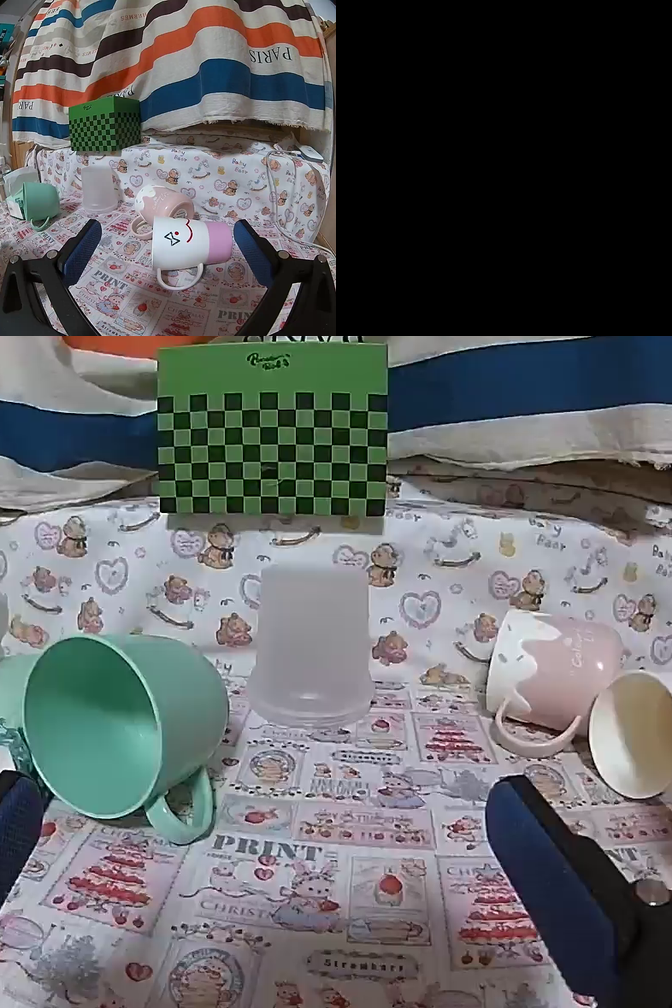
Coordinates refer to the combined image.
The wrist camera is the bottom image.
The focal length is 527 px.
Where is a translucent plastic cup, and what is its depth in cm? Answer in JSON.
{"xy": [310, 648], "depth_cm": 37.2}
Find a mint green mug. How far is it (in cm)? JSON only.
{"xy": [126, 725], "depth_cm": 30.1}
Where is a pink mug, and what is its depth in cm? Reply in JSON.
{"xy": [554, 670], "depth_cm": 31.9}
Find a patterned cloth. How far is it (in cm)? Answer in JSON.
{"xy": [263, 952], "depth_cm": 18.1}
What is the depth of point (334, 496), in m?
0.38
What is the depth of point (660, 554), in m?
0.38
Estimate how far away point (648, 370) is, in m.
0.28
